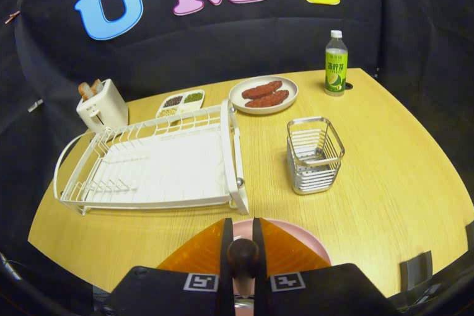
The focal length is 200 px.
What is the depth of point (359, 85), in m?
0.546
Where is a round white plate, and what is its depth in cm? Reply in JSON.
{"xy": [254, 82], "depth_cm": 60.4}
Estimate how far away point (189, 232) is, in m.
0.296
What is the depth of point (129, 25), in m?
0.546
